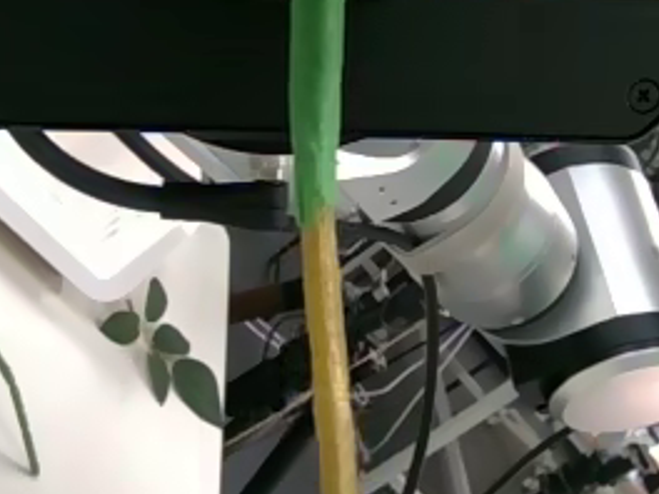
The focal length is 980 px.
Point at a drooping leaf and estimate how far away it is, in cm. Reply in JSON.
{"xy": [193, 382], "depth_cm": 86.4}
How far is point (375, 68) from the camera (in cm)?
12.1
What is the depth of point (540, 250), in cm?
41.6
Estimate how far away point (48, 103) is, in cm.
12.0
